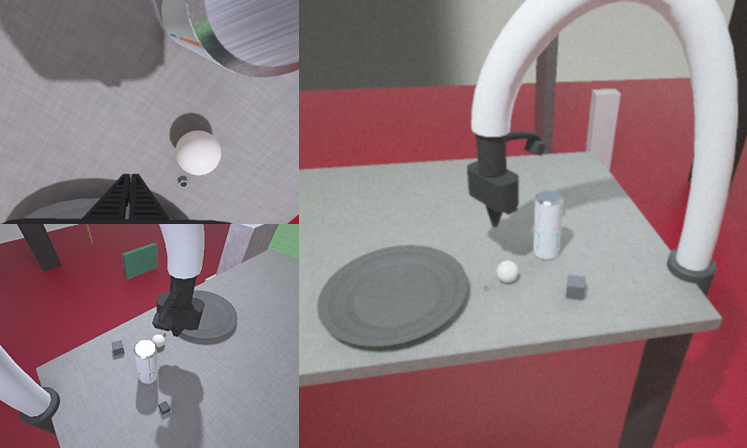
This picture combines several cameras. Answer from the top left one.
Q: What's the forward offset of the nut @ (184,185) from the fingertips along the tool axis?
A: 8.3cm
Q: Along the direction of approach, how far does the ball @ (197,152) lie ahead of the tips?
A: 4.9cm
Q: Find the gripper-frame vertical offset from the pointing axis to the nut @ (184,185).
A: Down by 6.6cm
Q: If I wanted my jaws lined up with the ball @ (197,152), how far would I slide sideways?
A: Right by 5.2cm
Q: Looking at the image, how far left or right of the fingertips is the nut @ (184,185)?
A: Right by 5.0cm
